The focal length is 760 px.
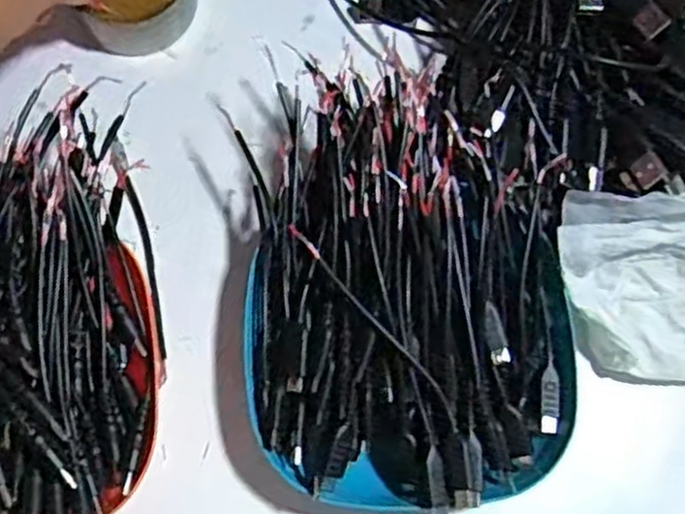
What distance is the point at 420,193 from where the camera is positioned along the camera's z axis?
0.321m

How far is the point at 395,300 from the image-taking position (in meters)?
0.320

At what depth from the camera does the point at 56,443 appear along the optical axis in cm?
28.9

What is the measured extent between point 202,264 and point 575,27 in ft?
0.684

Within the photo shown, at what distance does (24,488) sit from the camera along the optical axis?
29.0cm

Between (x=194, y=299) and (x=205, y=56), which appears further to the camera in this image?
(x=205, y=56)

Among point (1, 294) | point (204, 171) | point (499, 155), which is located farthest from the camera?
point (204, 171)

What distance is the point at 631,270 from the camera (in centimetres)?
34.1

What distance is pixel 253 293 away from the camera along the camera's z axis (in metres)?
0.333

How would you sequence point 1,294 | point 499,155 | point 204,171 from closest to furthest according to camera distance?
point 1,294, point 499,155, point 204,171

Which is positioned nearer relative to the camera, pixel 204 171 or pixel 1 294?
pixel 1 294

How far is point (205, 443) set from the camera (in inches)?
13.32

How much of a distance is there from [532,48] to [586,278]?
109 millimetres

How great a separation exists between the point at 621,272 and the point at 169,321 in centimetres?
20.6

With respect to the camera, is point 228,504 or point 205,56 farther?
point 205,56

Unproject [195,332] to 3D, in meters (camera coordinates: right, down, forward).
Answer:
(-0.069, 0.035, 0.351)

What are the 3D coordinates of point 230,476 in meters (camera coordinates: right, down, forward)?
(-0.050, 0.098, 0.336)

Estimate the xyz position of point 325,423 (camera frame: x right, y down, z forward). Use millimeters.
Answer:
(-8, 70, 318)

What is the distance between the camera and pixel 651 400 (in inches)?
17.49

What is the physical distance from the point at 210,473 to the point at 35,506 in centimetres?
7.6

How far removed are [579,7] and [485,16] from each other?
45 millimetres

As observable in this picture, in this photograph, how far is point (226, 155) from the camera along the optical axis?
37.9 centimetres

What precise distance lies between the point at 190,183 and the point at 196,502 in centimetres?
15.2
